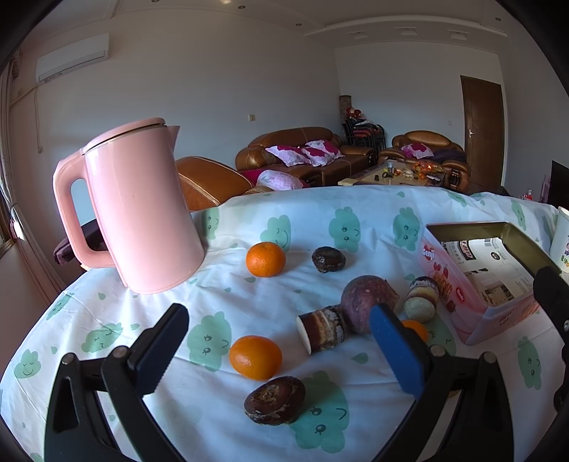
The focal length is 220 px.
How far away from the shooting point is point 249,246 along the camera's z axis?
0.316m

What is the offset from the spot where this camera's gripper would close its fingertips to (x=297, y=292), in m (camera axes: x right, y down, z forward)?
(0.021, 0.019, 0.101)

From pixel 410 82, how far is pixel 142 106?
4.336 metres

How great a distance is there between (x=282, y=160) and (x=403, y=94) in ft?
10.109

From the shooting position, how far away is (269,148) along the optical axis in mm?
2398

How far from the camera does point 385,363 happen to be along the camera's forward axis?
0.461ft

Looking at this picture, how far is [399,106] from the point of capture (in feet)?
10.093

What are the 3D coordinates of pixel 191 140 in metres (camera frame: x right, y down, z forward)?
(-0.946, -1.123, 2.054)

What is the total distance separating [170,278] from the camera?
0.851ft

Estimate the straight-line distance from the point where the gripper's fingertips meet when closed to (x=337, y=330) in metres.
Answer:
0.059

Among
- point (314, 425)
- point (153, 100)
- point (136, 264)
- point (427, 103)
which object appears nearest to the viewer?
point (314, 425)

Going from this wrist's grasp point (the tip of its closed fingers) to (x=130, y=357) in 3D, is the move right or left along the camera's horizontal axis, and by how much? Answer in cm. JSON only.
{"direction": "left", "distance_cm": 5.4}

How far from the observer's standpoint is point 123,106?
1380mm

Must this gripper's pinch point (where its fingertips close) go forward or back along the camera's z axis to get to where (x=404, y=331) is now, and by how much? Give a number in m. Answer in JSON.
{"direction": "back", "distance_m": 0.056}

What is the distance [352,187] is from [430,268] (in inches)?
6.79

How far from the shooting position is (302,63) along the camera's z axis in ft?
9.118

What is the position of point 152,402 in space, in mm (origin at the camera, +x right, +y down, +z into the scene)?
(-106, 135, 123)

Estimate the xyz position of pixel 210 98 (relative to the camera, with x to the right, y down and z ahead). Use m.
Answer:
(-0.784, -1.672, 2.028)

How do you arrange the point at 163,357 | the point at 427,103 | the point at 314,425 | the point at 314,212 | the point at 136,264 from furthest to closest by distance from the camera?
the point at 427,103 → the point at 314,212 → the point at 136,264 → the point at 314,425 → the point at 163,357

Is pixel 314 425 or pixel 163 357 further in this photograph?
pixel 314 425

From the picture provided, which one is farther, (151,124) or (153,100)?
(153,100)

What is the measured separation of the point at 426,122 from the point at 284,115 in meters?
2.701

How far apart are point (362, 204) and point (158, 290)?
12.06 inches

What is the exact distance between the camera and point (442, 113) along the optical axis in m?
2.572

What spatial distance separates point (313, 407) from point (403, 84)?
473.8cm

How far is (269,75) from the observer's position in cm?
246.1

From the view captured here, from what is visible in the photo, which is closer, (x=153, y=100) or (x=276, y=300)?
(x=276, y=300)
